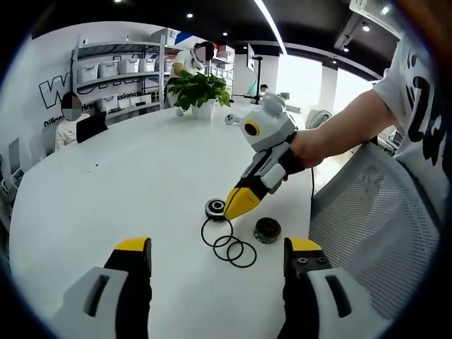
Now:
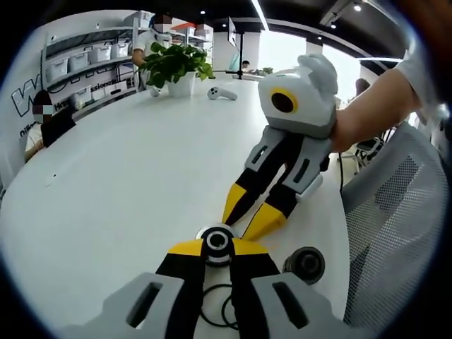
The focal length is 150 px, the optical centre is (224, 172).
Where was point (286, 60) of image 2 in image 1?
[302, 85]
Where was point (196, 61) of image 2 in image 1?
[217, 90]
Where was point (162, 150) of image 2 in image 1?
[188, 159]
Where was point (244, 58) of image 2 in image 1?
[262, 83]
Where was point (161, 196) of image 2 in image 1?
[187, 185]
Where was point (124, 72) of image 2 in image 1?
[150, 86]
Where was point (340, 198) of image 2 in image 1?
[309, 200]
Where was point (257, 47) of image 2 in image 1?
[276, 71]
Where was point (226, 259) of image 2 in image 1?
[222, 214]
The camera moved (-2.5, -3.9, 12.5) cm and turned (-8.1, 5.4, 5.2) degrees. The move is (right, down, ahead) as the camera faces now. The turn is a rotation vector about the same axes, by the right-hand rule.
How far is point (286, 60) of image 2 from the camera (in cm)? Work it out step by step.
In image 1: (302, 85)
Lens distortion: too large to triangulate
Depth by eye: about 345.1 cm
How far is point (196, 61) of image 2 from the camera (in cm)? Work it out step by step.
In image 1: (217, 90)
Lens distortion: too large to triangulate
Depth by eye: about 53.4 cm
